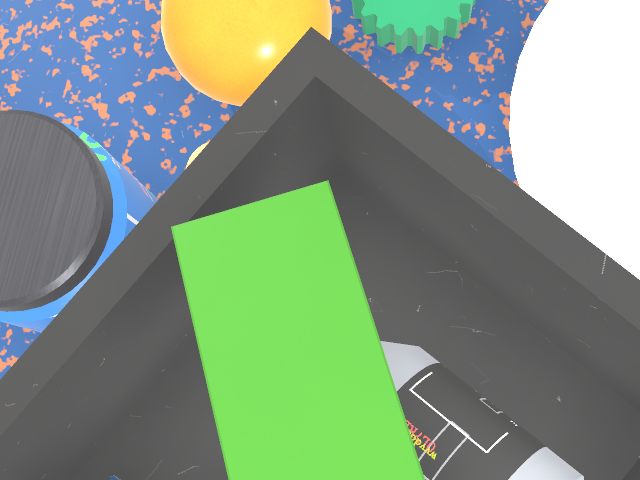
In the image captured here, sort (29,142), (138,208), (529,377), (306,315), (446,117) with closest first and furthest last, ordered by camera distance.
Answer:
1. (306,315)
2. (29,142)
3. (138,208)
4. (529,377)
5. (446,117)

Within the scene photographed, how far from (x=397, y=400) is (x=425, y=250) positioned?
16.6 centimetres

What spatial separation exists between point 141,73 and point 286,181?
0.119 m

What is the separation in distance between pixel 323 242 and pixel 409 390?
7.3 cm

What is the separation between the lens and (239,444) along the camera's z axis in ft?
0.849

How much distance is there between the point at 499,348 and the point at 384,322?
50mm

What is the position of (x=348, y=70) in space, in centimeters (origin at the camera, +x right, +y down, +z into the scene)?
(0.9, -5.6, 31.4)

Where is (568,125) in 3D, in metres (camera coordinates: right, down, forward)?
(0.108, -0.050, 0.416)

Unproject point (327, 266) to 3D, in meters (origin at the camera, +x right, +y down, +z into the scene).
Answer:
(0.002, 0.008, 0.279)

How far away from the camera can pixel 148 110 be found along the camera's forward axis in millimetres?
446

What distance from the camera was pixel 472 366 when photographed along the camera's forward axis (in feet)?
1.337

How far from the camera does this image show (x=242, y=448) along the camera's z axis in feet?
0.847

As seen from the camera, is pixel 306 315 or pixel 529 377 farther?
pixel 529 377

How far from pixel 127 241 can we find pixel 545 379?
0.631 feet

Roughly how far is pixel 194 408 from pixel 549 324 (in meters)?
0.154

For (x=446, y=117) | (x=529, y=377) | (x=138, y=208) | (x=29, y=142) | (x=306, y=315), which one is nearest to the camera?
(x=306, y=315)

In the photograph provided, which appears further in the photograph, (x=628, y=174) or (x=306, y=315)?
(x=628, y=174)

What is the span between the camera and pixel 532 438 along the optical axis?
0.323 meters

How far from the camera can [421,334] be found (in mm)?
412

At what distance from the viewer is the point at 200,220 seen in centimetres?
29.0

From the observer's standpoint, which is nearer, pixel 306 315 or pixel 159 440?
pixel 306 315

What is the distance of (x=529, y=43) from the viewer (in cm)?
41.5

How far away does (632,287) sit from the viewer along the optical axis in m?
0.293
